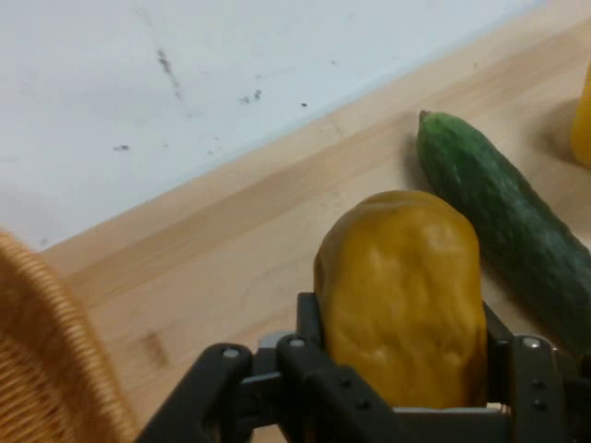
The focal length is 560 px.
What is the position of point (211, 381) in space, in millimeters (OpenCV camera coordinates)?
(-18, 34, 118)

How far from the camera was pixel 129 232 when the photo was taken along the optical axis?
31.6 cm

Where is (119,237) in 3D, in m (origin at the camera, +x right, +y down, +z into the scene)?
(-0.099, 0.009, 0.315)

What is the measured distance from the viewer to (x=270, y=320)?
0.977 ft

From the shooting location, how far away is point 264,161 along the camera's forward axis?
1.067 ft

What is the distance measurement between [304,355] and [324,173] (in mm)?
202

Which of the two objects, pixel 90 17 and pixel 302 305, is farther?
pixel 90 17

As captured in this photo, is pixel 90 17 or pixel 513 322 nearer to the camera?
pixel 513 322

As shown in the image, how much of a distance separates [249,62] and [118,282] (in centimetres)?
15.3

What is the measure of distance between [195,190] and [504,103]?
187 mm

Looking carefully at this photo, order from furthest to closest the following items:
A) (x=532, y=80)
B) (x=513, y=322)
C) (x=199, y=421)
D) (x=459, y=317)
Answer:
(x=532, y=80)
(x=513, y=322)
(x=459, y=317)
(x=199, y=421)

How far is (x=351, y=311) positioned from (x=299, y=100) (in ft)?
0.694

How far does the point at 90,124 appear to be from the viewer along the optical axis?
0.336 m

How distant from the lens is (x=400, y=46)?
0.344 metres

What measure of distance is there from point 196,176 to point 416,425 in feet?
0.794

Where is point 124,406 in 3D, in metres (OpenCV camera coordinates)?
(-0.067, 0.073, 0.221)

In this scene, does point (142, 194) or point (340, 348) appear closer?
point (340, 348)

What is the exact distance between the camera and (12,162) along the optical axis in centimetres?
32.9

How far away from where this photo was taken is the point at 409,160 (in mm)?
322

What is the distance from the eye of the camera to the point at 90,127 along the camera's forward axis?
335 millimetres

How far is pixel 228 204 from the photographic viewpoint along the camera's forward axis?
0.318 m

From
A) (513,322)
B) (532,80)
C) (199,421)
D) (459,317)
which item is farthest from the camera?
(532,80)
